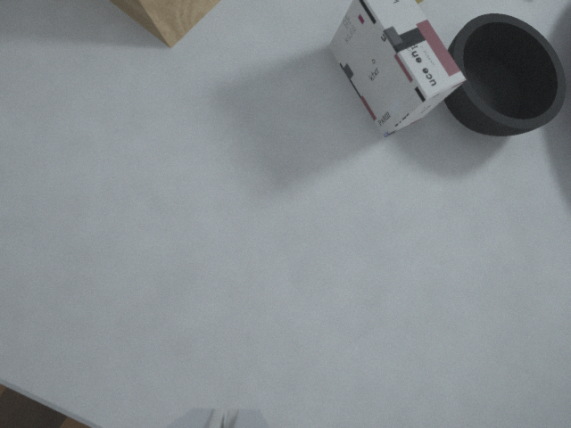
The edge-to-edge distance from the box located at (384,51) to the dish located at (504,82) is 1.2 cm.
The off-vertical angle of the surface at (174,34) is 44 deg.
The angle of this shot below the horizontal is 71 deg.
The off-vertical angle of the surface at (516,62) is 22 deg.
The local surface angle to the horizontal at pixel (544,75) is 82 deg.
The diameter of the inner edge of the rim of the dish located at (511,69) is 5.0 cm.
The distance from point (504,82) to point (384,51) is 8.8 cm.
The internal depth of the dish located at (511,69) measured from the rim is 1.9 cm.
